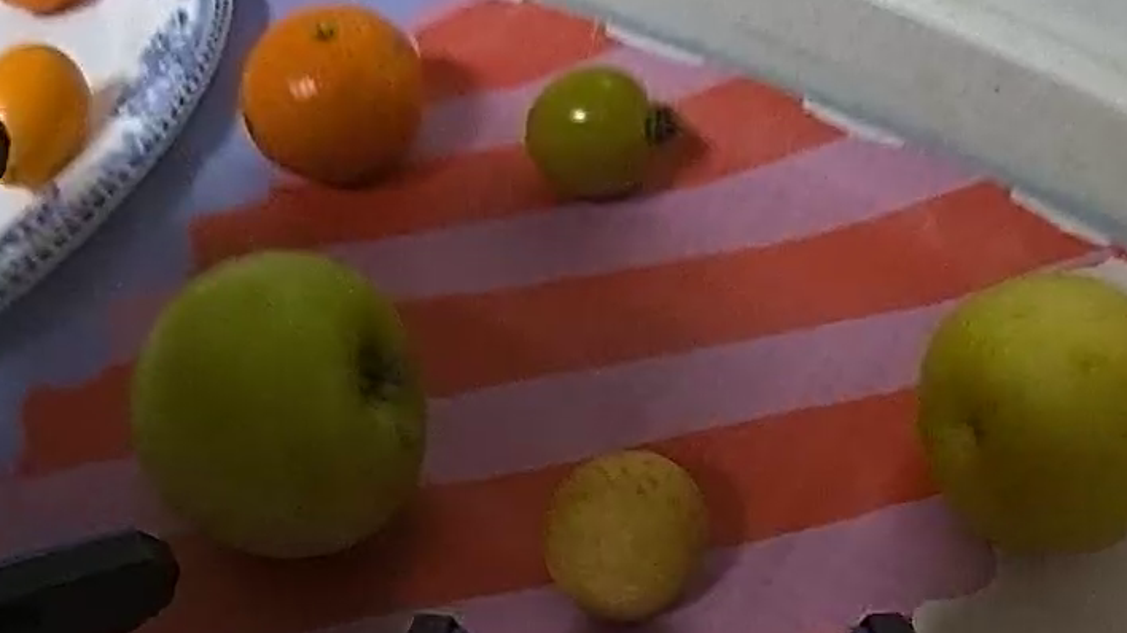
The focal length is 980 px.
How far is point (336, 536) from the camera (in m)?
0.147
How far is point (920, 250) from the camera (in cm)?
20.6
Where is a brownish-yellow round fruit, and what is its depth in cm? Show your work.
Pixel: (629, 512)
Edges: (626, 452), (626, 622)
Size in pixels = 622 - 452 = 170 px
Physical size ≈ 2.7 cm
Distance = focal length · physical size / size in pixels = 980 · 2.7 / 170 = 15.6 cm
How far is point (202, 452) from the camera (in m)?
0.135
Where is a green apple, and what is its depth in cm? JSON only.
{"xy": [276, 390], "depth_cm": 13.5}
